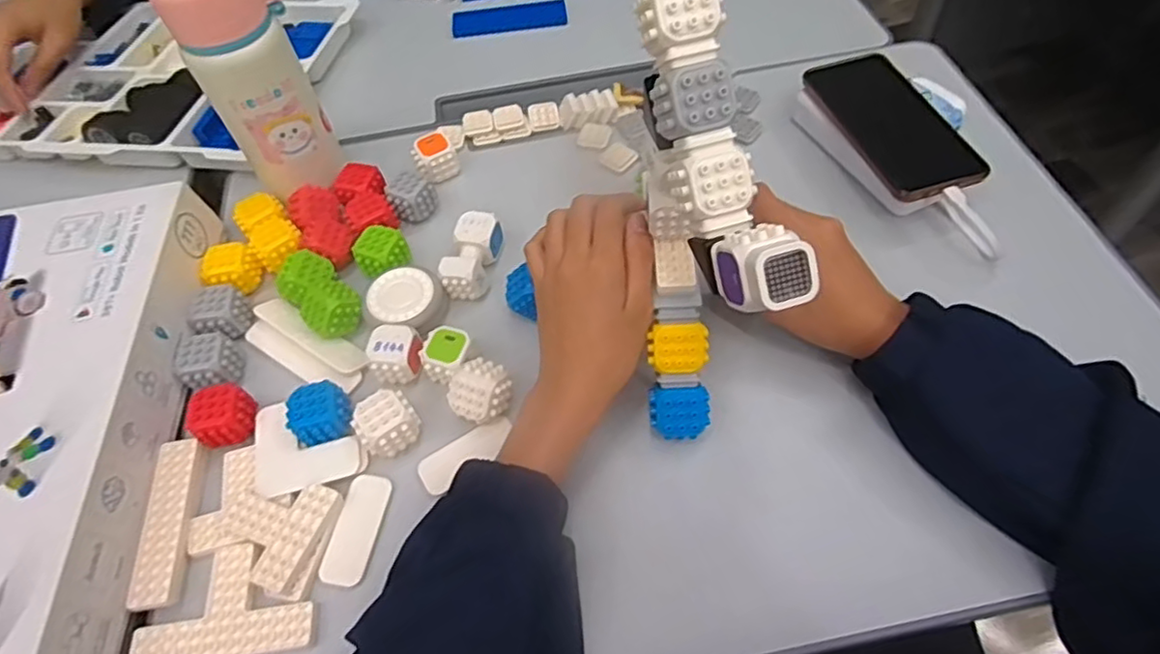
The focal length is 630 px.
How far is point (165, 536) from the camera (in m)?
0.383
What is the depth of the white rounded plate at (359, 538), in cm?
39.4
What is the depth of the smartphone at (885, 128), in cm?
51.2
